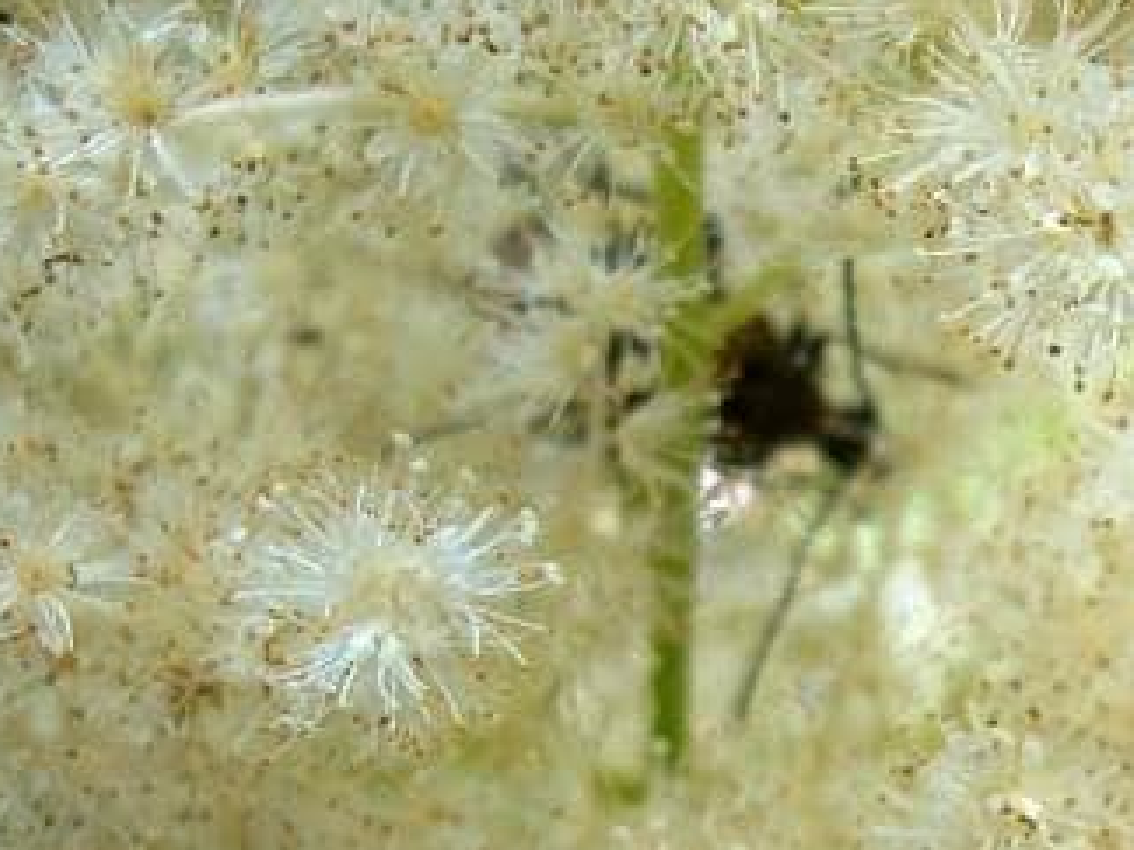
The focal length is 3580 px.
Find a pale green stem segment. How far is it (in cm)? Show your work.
Location: (684, 449)
Opposite edges: (670, 771), (691, 127)
Apparent size = √((691 - 670)² + (771 - 127)²) = 644 px
Real size ≈ 2.1 cm
Distance = focal length × real size / apparent size = 3580 × 2.1 / 644 = 11.7 cm
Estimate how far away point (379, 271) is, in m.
0.117
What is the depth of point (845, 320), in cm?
11.9
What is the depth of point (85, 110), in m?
0.105
